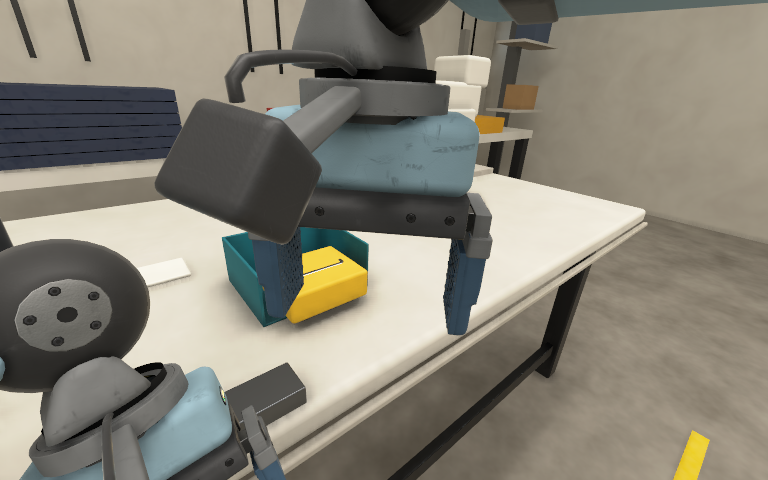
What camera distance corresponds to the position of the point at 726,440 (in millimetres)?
1222

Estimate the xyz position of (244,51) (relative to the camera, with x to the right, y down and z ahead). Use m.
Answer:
(-1.120, -1.513, 2.670)

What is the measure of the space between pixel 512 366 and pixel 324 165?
5.285 ft

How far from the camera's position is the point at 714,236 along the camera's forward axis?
10.180 ft

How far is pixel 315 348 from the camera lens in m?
0.474

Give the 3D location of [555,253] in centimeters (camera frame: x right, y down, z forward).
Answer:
(41.0, 3.2, 79.6)

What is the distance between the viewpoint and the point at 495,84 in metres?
4.602

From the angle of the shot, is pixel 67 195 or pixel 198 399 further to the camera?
pixel 67 195

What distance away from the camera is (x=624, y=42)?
3429 millimetres

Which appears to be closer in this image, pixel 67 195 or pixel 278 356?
pixel 278 356

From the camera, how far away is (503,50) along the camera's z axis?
4.407 m

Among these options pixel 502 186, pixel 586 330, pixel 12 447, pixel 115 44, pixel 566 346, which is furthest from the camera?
pixel 115 44

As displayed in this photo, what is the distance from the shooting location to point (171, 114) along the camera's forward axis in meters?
1.522

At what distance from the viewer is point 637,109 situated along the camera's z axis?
3.474 metres

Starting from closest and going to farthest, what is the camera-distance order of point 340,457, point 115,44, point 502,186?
point 340,457 < point 502,186 < point 115,44

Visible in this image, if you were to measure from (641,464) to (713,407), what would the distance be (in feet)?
1.719

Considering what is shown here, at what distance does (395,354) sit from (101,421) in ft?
1.162

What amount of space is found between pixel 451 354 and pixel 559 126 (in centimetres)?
439.9

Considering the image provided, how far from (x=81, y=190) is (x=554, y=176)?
4756 millimetres

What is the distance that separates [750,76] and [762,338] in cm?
246.4

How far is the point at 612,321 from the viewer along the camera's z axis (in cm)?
184.7

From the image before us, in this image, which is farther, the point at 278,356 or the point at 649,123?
the point at 649,123

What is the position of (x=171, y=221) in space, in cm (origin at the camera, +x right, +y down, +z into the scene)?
(-55.8, -4.9, 87.4)
